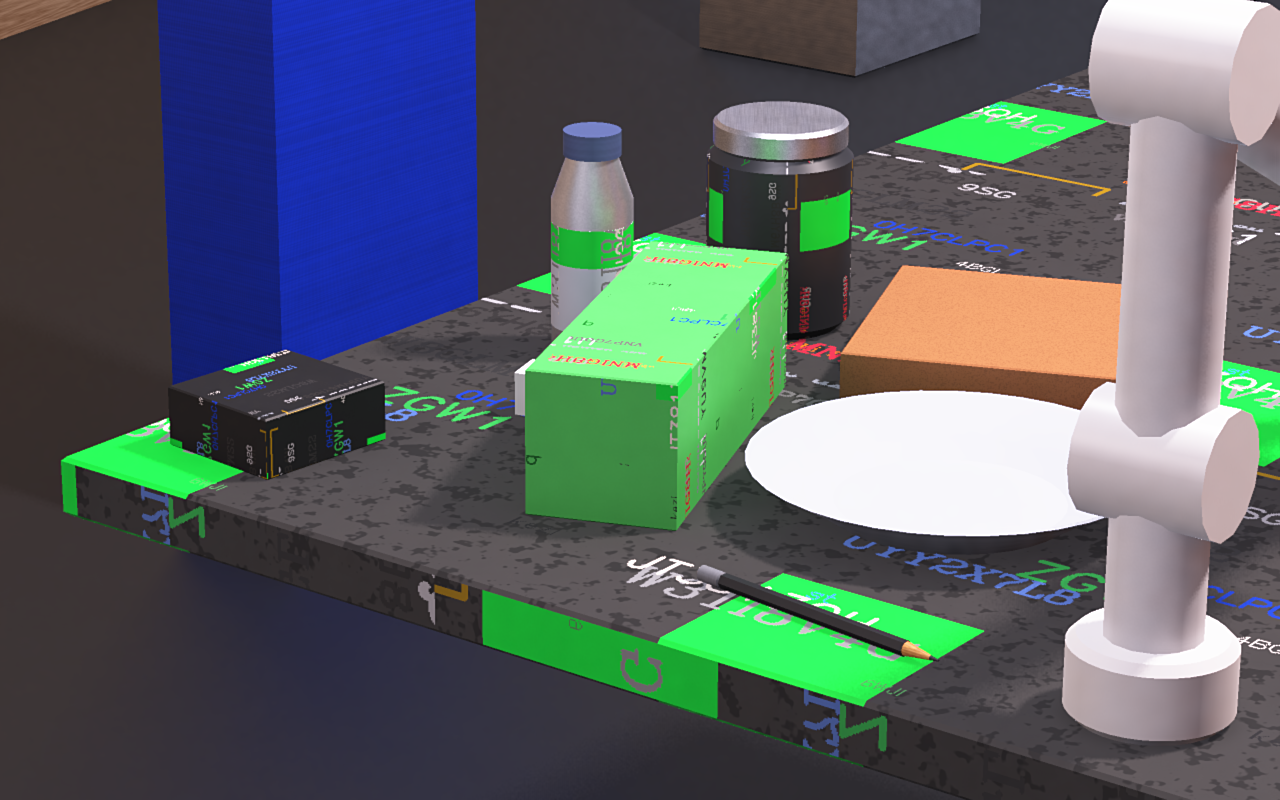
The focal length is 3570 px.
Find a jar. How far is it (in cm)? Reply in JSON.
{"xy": [787, 201], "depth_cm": 185.6}
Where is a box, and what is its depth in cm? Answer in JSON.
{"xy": [655, 385], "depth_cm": 160.8}
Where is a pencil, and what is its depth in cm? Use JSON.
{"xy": [811, 613], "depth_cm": 152.6}
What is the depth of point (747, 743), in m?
2.925
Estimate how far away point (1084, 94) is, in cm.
237.6
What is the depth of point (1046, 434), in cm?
170.9
